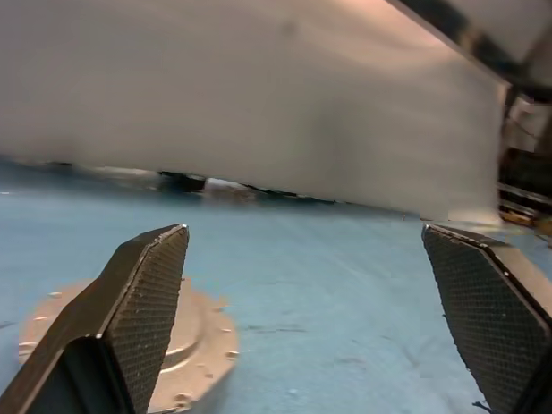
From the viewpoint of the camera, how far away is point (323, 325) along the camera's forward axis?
284 mm

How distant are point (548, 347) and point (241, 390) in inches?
6.80

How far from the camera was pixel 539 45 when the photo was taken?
2.643ft

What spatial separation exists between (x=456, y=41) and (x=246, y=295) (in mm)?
788

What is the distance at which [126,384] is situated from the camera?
0.064m

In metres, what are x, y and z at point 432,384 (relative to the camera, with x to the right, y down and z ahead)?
(0.112, 0.127, 0.248)

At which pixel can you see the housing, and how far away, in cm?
[199,336], 19.1 cm

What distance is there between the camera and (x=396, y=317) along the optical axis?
1.074ft

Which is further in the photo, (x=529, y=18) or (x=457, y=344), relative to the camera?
(x=529, y=18)

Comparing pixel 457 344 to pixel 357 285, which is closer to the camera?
pixel 457 344

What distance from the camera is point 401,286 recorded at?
40.1 cm

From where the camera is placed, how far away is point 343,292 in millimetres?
348

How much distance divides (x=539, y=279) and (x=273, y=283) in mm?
275

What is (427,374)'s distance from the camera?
0.257 metres

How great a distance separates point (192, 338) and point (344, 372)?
11.2 centimetres

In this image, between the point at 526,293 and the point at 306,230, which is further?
the point at 306,230

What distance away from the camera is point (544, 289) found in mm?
64

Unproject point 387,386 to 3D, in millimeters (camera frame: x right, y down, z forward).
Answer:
(75, 121, 233)
